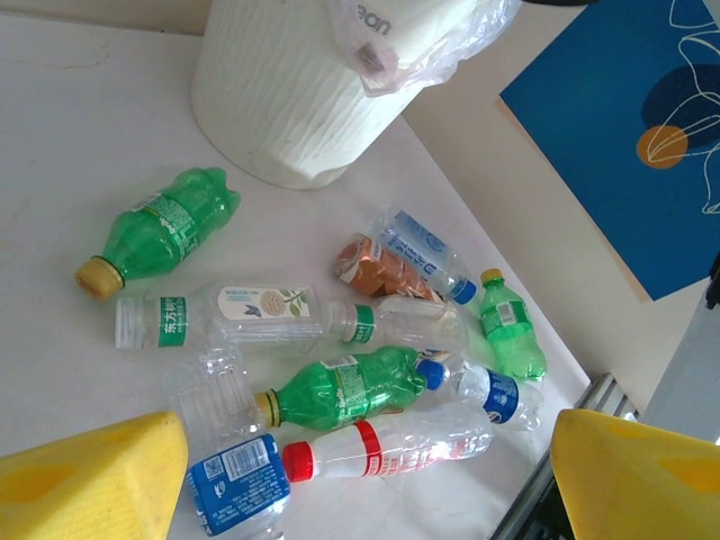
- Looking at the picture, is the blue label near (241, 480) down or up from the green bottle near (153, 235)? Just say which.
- down
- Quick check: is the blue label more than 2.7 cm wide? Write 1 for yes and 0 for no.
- 1
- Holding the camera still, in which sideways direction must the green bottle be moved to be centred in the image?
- right
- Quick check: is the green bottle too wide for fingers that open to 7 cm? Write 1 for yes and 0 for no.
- 0
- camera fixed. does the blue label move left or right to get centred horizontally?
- right
